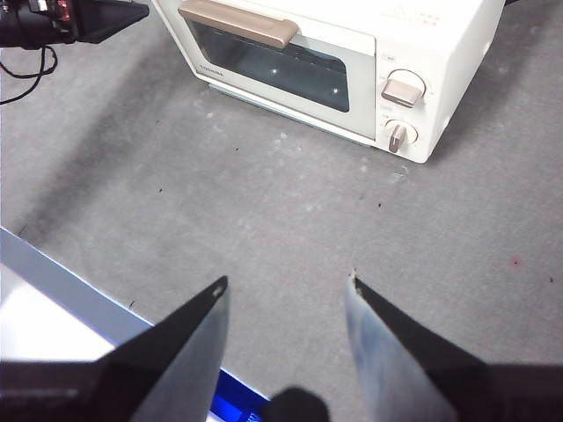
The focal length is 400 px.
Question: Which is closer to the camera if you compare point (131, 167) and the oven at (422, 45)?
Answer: That's the oven at (422, 45).

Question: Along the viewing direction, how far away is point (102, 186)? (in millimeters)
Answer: That's 582 millimetres.

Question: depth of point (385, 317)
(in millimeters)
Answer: It's 100 millimetres away.

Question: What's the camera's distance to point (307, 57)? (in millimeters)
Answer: Maybe 436 millimetres.

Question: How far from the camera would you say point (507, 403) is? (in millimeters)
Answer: Somewhere near 53 millimetres.

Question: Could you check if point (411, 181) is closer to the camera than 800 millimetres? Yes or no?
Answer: Yes.

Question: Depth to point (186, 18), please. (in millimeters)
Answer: Roughly 477 millimetres.

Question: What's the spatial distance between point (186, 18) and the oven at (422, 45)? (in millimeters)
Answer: They're about 294 millimetres apart.

